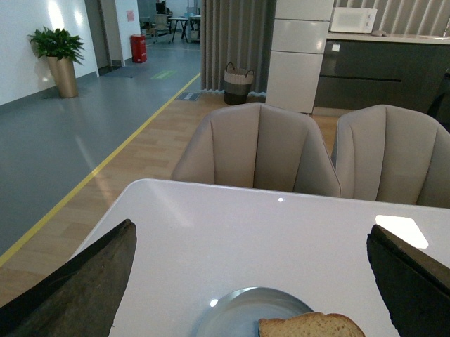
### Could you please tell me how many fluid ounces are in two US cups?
There are 16 US fluid ounces in two US cups.

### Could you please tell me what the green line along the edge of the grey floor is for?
The long line along the edge of the grey floor is actually yellow, not green, and its purpose isn't shown.

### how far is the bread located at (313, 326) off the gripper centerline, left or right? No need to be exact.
113 mm to the right

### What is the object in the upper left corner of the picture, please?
A potted plant

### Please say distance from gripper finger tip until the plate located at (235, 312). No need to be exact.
387 mm

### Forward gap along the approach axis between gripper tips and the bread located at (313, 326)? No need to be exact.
148 mm

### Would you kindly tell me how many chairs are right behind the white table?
There are two chairs right behind the white table.

